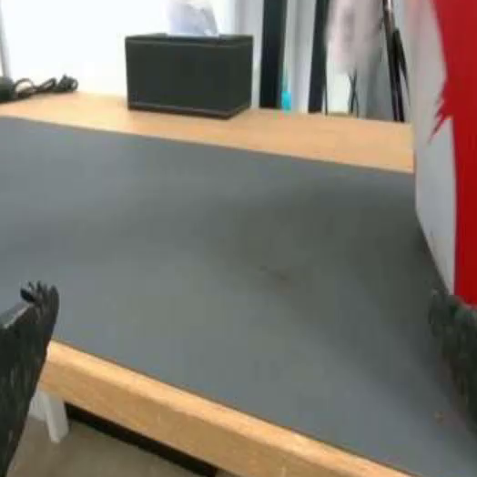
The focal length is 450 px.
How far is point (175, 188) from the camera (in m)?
0.487
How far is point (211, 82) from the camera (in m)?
0.748
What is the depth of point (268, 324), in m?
0.299
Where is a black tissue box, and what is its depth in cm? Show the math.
Location: (196, 76)
Endpoints: (127, 74), (251, 77)
Size in the image = √((251 - 127)² + (77 - 74)²) = 124 px
True size ≈ 22.5 cm
Depth = focal length · true size / size in the image = 450 · 22.5 / 124 = 81.7 cm
